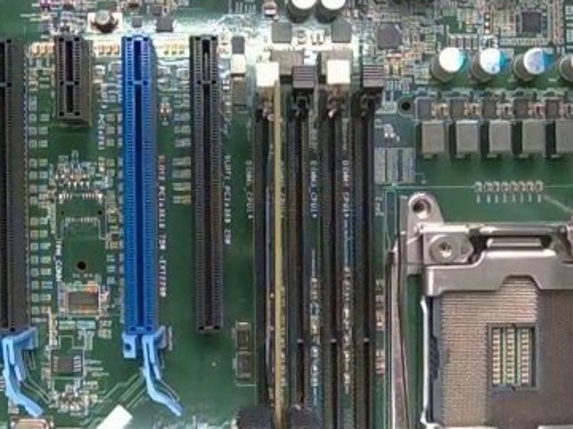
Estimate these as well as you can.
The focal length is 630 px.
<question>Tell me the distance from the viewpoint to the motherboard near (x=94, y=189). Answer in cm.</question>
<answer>approx. 19.6cm</answer>
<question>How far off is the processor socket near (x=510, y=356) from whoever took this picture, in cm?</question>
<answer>approx. 20.6cm</answer>
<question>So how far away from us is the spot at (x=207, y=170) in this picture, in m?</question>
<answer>approx. 0.196m</answer>
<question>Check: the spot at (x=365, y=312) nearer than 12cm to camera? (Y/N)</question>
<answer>N</answer>
